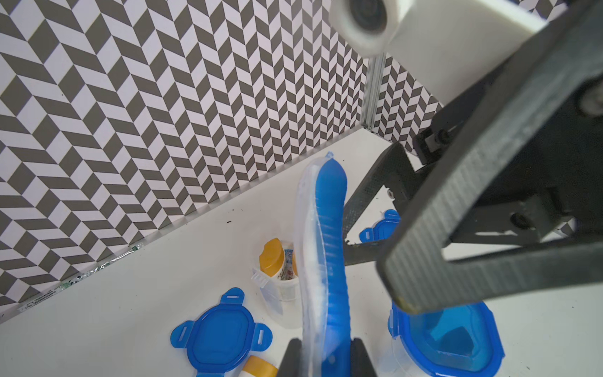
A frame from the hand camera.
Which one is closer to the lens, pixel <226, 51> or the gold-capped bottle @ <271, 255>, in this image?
the gold-capped bottle @ <271, 255>
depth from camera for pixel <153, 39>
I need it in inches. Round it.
~14 in
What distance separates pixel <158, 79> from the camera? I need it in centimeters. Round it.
~38 cm
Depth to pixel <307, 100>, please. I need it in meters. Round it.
~0.58 m
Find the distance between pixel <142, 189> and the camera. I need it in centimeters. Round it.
~43 cm
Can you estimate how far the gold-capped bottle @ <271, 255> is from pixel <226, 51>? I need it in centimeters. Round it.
~33 cm
